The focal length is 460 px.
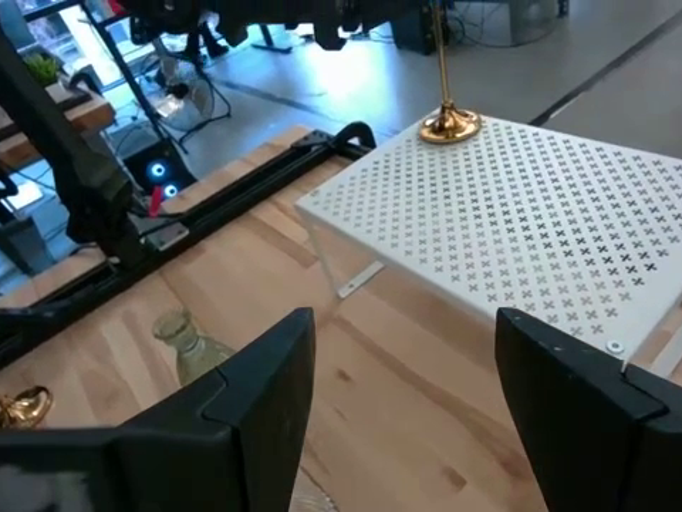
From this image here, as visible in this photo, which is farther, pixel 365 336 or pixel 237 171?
pixel 237 171

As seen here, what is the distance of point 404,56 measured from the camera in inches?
136.57

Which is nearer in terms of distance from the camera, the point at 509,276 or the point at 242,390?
the point at 242,390

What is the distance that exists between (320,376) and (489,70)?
2944 mm

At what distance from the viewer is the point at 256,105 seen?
354.6cm

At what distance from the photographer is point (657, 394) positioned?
0.203 feet

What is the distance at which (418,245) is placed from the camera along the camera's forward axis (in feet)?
1.189

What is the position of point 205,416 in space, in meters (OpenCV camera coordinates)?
(-0.018, 0.021, 0.062)

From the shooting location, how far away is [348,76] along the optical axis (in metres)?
3.480

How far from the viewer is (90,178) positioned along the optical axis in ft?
1.933

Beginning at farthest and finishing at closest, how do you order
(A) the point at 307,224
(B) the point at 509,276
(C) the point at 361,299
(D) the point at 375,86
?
(D) the point at 375,86
(C) the point at 361,299
(A) the point at 307,224
(B) the point at 509,276

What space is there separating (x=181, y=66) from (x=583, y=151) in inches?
142.56

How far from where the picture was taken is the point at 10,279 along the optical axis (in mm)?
2565

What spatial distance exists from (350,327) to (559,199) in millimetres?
252

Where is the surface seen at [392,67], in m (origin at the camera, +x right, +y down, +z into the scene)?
(0.387, -1.390, 3.364)

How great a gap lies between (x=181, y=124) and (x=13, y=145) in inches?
80.41

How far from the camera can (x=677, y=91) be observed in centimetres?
215.9

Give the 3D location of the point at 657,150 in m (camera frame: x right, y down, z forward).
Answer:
(1.364, -0.457, 1.882)

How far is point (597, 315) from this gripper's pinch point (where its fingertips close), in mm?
211

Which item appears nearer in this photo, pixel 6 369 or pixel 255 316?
pixel 255 316

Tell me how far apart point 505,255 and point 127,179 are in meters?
0.519

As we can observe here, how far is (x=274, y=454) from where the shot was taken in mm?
76

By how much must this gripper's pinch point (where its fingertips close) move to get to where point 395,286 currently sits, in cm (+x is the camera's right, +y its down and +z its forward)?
(4.6, 1.8, 42.2)

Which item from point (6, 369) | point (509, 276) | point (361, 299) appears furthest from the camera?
point (6, 369)

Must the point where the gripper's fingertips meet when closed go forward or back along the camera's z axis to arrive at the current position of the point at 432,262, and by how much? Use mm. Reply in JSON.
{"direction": "forward", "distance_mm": 235}

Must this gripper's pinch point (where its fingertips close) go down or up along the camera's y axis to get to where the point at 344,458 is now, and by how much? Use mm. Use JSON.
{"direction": "down", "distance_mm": 156}

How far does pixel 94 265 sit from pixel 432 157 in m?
0.576
